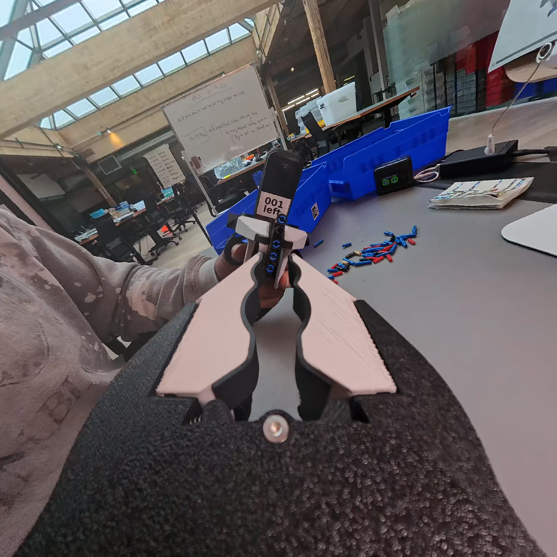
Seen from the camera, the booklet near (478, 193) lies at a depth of 35 centimeters.
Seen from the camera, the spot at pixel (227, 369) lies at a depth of 7 centimeters.
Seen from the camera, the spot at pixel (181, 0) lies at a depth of 393 centimeters.
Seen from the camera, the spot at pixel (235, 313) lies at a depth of 9 centimeters.
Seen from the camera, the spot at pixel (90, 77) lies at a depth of 410 centimeters.
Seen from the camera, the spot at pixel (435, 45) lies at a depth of 395 centimeters.
